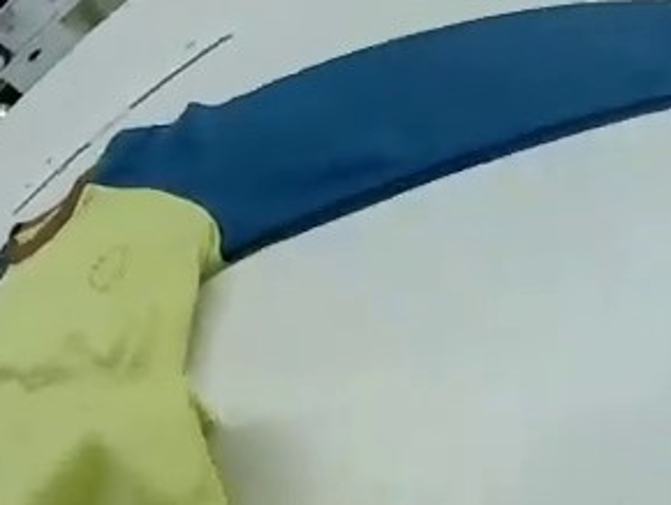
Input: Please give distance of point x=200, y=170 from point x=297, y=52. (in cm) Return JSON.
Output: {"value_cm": 11.7}
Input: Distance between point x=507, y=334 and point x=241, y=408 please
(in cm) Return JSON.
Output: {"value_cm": 10.2}
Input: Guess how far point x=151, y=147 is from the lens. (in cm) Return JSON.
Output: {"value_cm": 32.9}
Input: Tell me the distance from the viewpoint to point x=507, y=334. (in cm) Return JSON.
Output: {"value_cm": 15.0}
